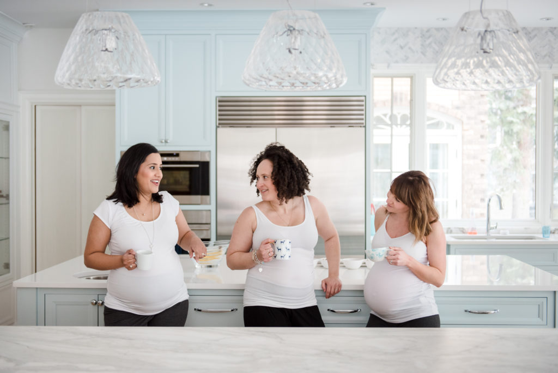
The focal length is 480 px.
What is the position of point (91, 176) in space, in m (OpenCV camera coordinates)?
(-1.76, -0.09, 4.50)

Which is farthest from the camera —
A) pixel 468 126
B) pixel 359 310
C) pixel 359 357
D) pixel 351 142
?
pixel 468 126

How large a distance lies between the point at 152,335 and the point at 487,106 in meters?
4.24

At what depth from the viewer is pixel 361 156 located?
150 inches

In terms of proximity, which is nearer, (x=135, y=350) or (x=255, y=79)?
(x=135, y=350)

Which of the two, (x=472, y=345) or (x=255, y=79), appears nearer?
(x=472, y=345)

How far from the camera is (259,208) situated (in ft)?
6.30

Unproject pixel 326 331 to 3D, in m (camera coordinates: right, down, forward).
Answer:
(0.12, 0.38, 1.26)

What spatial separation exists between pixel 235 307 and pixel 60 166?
122 inches

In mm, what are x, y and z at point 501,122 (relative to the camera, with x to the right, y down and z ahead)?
(2127, -612, 4578)

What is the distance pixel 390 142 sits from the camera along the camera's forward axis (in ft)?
15.0

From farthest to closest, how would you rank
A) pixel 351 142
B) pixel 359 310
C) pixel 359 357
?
pixel 351 142 > pixel 359 310 > pixel 359 357

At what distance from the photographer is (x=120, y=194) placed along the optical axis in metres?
1.93

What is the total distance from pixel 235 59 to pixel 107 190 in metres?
1.77

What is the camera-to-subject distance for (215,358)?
3.57ft

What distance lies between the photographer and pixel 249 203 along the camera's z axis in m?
3.84

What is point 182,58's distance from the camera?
3842mm

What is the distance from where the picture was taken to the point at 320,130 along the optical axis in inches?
151

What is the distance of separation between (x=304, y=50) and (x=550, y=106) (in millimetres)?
3754

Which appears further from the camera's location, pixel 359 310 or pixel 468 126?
pixel 468 126

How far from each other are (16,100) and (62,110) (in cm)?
39

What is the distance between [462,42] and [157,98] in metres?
2.83

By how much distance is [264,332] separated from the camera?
1.26 metres
